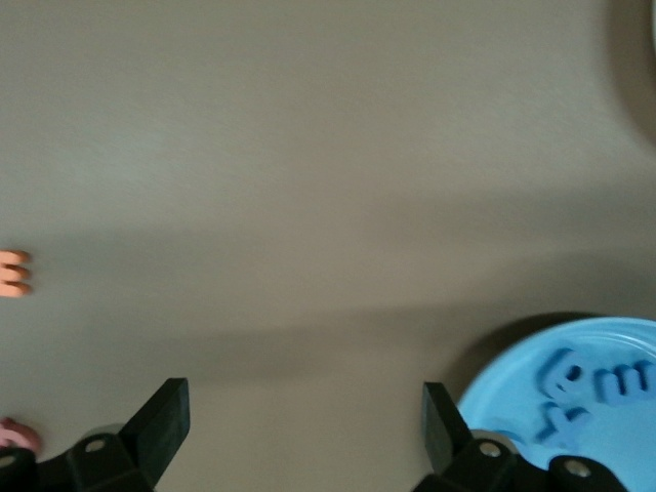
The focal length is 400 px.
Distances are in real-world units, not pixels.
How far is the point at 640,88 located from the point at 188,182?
0.29 meters

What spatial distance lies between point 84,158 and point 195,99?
0.09 m

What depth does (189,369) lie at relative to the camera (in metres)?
0.28

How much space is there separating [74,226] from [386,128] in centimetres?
22.0

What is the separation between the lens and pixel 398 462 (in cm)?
28.8

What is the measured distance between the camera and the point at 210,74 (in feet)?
0.82

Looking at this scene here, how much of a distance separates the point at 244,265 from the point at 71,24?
7.35 inches

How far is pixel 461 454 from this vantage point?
104mm

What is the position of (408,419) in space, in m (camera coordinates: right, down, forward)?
(0.055, 0.121, 0.282)

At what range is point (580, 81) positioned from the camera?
0.24 m

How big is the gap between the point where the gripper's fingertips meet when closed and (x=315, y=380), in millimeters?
120

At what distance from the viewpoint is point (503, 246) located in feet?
0.85

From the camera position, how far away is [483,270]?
0.858 feet

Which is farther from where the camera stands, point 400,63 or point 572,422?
point 572,422

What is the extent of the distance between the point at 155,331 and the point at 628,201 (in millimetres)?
327

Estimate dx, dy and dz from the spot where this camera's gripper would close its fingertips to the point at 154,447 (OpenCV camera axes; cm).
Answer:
(-4.5, -0.1, -4.2)

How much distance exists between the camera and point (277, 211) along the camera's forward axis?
262 mm

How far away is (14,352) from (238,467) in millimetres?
184

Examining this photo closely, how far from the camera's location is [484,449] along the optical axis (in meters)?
0.10

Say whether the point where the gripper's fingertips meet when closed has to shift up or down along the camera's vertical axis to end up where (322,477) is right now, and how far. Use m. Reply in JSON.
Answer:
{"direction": "down", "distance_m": 0.106}

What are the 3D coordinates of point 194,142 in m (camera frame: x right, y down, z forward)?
(-0.089, -0.070, 0.257)

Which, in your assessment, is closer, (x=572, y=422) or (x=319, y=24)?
(x=319, y=24)

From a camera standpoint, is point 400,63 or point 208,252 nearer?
point 400,63

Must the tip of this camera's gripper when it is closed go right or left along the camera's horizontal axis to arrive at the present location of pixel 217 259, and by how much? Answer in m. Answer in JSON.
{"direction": "left", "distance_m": 0.066}

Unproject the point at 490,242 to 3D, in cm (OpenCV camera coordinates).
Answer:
(10.4, -0.5, 25.8)
